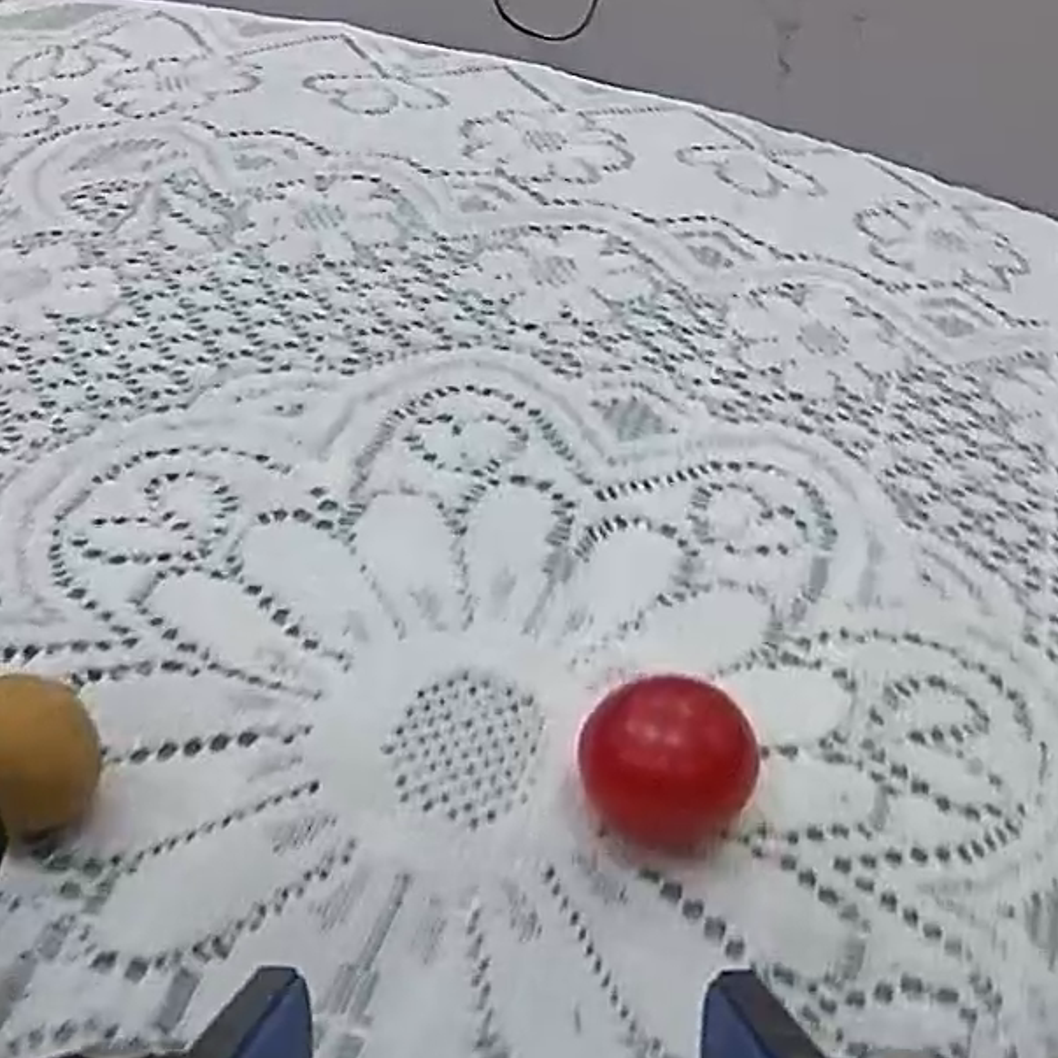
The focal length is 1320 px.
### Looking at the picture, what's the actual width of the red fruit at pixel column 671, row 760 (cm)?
3.0 centimeters

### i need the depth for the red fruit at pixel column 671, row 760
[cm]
21.7 centimeters

